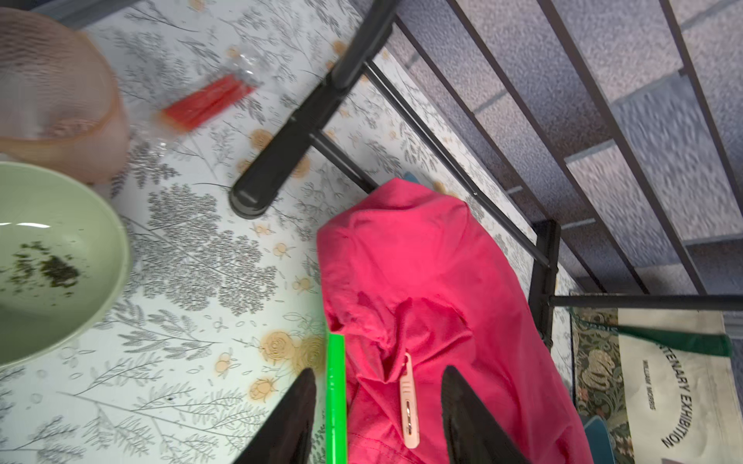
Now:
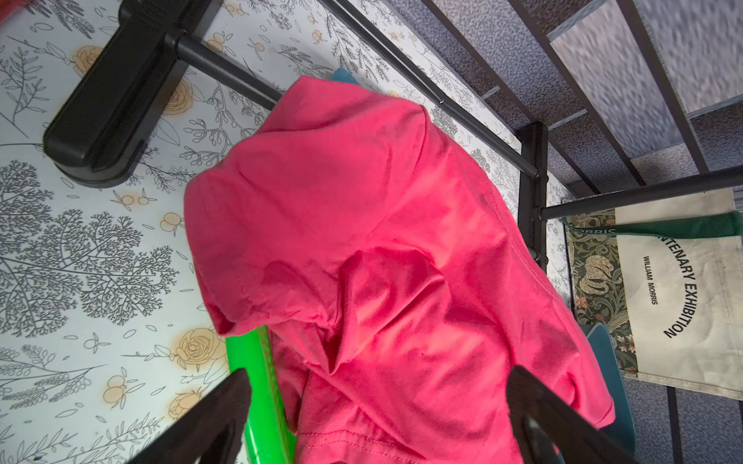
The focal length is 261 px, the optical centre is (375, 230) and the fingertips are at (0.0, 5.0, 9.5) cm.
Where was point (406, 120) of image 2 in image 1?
[455, 211]
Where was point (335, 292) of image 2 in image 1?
[393, 323]
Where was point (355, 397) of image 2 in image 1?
[391, 415]
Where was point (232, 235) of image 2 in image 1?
[344, 269]
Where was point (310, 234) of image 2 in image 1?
[382, 278]
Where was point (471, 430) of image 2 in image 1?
out of view
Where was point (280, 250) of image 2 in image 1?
[364, 285]
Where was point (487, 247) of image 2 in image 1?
[506, 317]
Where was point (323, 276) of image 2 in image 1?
[386, 310]
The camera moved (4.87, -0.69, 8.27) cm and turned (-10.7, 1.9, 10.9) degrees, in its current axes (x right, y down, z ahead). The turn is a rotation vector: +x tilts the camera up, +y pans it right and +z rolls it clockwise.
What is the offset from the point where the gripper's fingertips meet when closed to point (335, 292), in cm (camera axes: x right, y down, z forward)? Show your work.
In image 1: (393, 323)
Lens distortion: small
Corrected for the turn = (393, 323) rotated by (10.7, -1.9, -10.9) degrees = (396, 267)
Shift in x = 396 − 335 = 61 px
Pixels from centre = 396 − 375 = 21 px
Depth = (focal length × move right − pixels from centre × move ahead) / shift = (261 × 4.87 − 21 × 8.27) / 61 = (1271.07 − 173.67) / 61 = 1097.4 / 61 = 18.0 cm
Right of the camera ≈ -2.7 cm
Down from the camera ≈ 4.0 cm
From the fingertips = (right, down, depth) − fingertips = (-2.7, 4.0, 18.0) − (0.0, 5.0, 9.5) = (-2.7, -1.0, 8.5) cm
If I closed now, would that point be between the fingertips? no
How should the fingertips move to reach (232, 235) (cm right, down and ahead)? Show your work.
In image 1: (344, 269)
Lens distortion: small
Corrected for the turn = (344, 269) rotated by (10.7, -1.9, -10.9) degrees = (339, 226)
Shift in x = 339 − 232 = 107 px
Pixels from centre = 339 − 375 = -36 px
Depth = (focal length × move right − pixels from centre × move ahead) / shift = (261 × 4.87 − (-36) × 8.27) / 107 = (1271.07 − (-297.72)) / 107 = 1568.79 / 107 = 14.7 cm
Right of the camera = (x − centre x) × depth / focal length = (232 − 375) × 14.7 / 261 = -8.1 cm
Down from the camera = (y − centre y) × depth / focal length = (235 − 230) × 14.7 / 261 = 0.3 cm
From the fingertips = (right, down, depth) − fingertips = (-8.1, 0.3, 14.7) − (0.0, 5.0, 9.5) = (-8.1, -4.7, 5.2) cm
If I closed now, would that point be between the fingertips? no
